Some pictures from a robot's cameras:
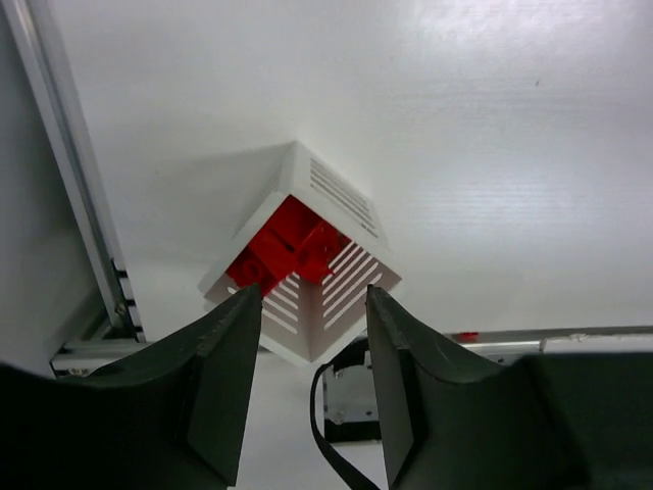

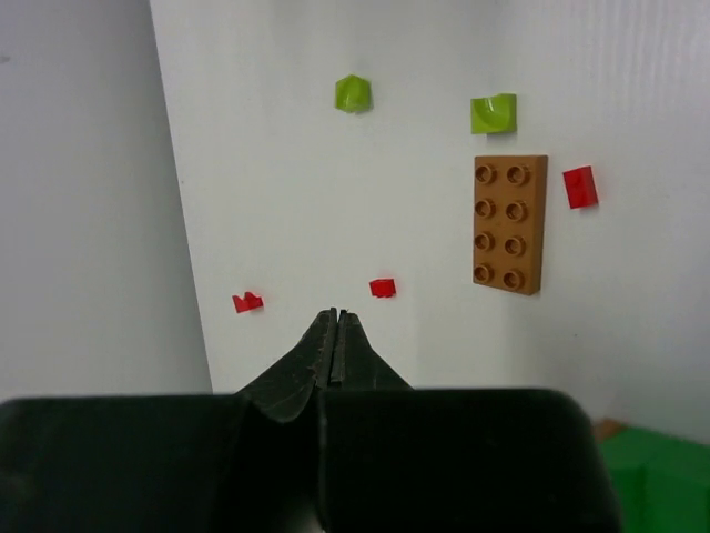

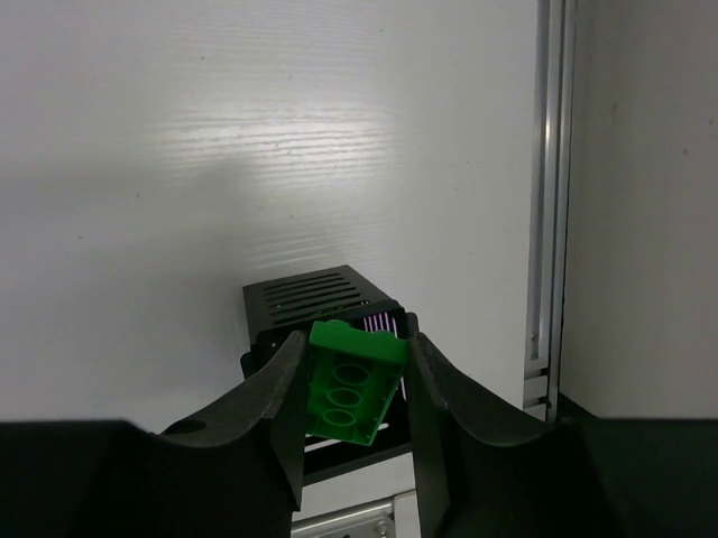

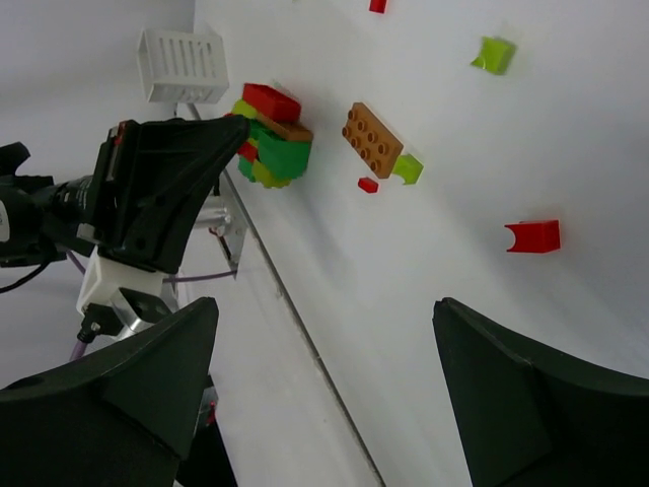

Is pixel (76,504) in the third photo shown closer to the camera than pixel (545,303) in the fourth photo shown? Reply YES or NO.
YES.
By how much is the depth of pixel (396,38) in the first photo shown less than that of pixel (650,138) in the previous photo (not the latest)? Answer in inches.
2.5 inches.
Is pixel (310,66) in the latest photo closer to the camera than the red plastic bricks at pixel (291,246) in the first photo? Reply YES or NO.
NO.
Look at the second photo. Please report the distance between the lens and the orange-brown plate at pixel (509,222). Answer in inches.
7.8 inches.
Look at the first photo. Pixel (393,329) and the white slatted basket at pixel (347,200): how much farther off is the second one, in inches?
5.8 inches.
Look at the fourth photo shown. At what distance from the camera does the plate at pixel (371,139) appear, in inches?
12.7 inches.
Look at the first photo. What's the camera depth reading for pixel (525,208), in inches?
12.0 inches.
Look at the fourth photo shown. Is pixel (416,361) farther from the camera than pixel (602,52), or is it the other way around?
Pixel (416,361).
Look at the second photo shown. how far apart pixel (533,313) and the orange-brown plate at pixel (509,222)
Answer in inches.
1.8 inches.
